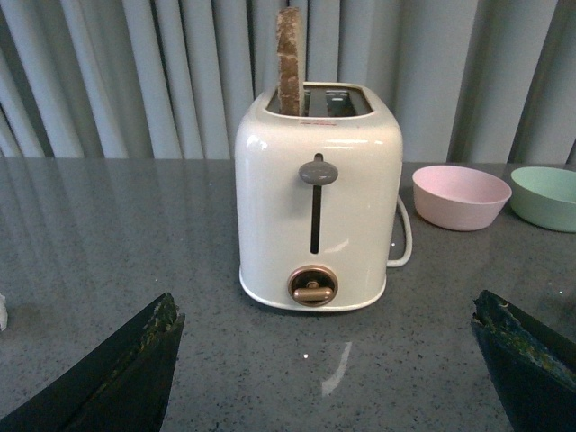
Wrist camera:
### Measured only along the gripper's pointing direction, how far away from the fingertips is the toaster? Say it as you would aloud.
one hundred twenty-two millimetres

### Measured only along the gripper's pointing direction, how far away from the fingertips is the bread slice? Say it as you would aloud.
two hundred forty-two millimetres

### How big is the sideways gap from the hand to the bread slice, and which way? Say it as you would aloud.
left by seven millimetres

